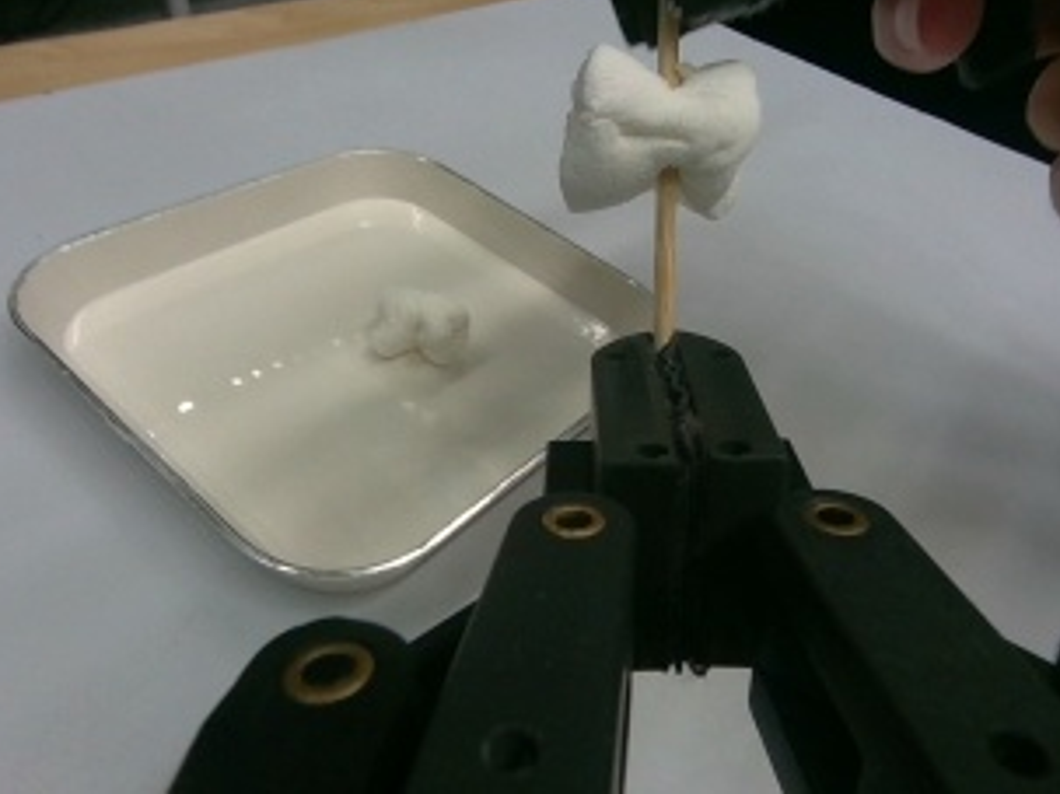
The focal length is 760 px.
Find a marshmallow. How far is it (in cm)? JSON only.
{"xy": [421, 323], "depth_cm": 23.5}
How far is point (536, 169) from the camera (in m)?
0.340
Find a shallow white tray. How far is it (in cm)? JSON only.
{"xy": [344, 452], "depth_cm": 20.6}
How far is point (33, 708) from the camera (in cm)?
14.9
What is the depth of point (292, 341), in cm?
23.3
